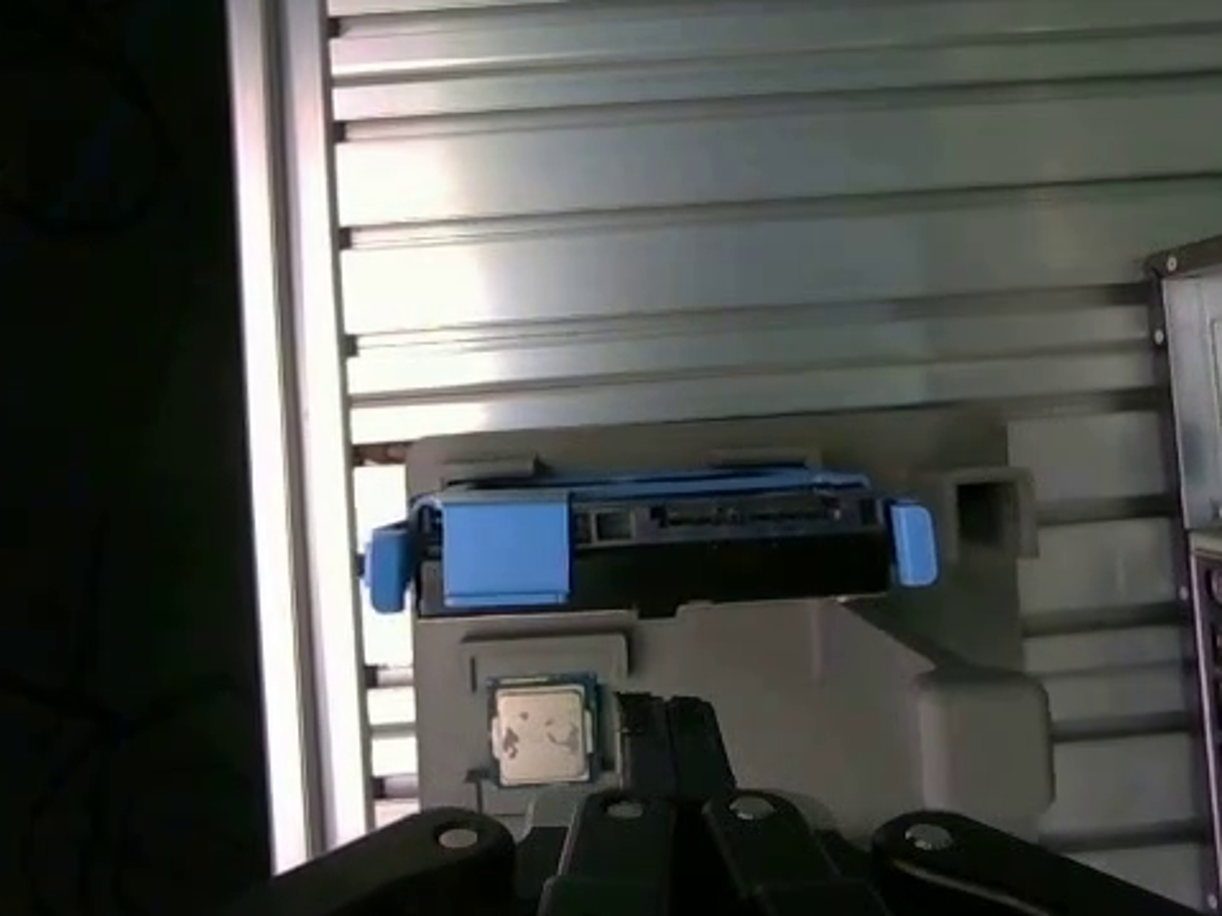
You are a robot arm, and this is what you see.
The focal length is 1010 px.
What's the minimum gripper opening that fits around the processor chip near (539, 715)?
That'd be about 35 mm.
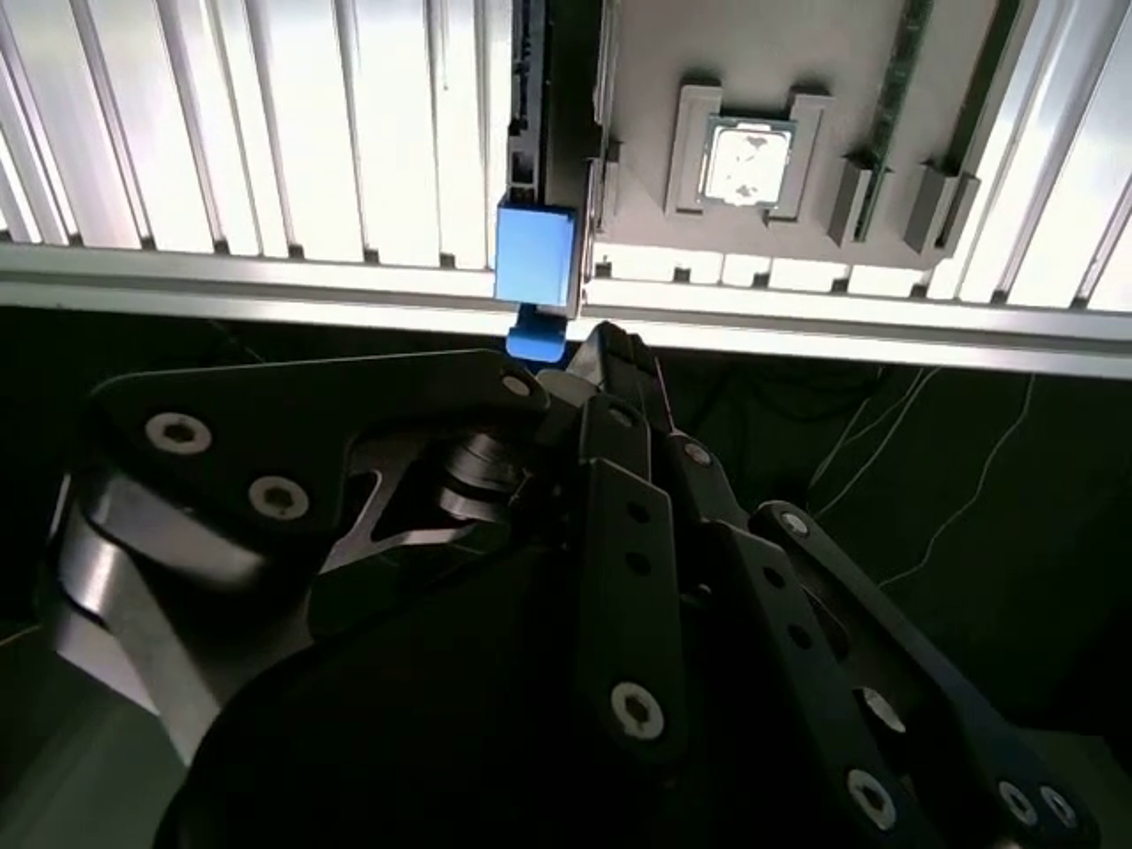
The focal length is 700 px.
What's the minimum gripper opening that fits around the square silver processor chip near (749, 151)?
That'd be about 35 mm.
